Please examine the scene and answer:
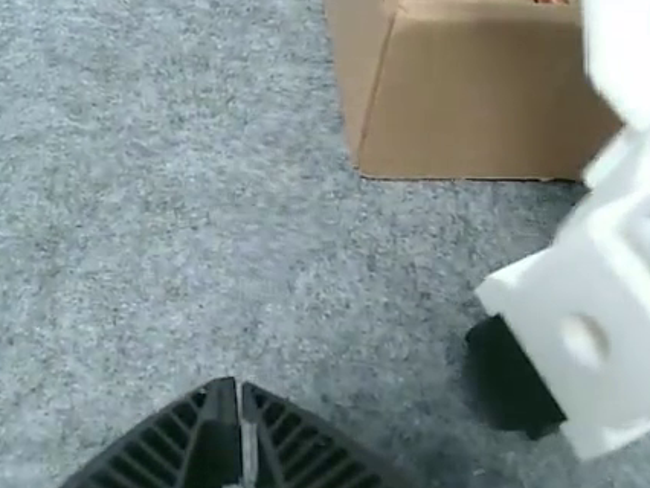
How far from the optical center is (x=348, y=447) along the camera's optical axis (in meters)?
0.105

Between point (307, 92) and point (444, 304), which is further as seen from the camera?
point (307, 92)

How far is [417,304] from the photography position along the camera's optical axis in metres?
0.214

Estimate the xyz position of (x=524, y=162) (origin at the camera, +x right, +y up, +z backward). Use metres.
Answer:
(0.067, 0.027, -0.240)

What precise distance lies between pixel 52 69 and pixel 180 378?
13.0 cm

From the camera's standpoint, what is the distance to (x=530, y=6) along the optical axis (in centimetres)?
19.1

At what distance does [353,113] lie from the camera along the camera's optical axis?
23.5 cm

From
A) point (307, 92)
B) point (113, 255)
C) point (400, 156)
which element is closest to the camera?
point (113, 255)

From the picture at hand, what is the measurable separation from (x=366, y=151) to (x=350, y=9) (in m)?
0.048

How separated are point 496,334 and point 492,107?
0.073m

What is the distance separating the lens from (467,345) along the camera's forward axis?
202 mm

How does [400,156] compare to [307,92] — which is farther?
[307,92]

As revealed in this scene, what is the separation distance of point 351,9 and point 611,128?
9.2cm

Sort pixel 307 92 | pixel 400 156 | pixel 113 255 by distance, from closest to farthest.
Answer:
pixel 113 255
pixel 400 156
pixel 307 92

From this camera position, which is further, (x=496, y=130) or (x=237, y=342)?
(x=496, y=130)

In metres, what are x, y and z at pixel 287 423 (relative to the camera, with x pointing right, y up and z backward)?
(-0.006, -0.030, -0.113)

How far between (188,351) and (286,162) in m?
0.078

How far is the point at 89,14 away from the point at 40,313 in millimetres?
130

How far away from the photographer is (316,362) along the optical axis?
0.198 metres

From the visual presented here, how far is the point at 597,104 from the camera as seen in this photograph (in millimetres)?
219

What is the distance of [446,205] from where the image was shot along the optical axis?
0.238 metres

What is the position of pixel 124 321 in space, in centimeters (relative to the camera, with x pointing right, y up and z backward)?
(-5.8, -2.2, -19.6)

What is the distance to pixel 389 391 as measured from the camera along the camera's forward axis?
19.6 centimetres
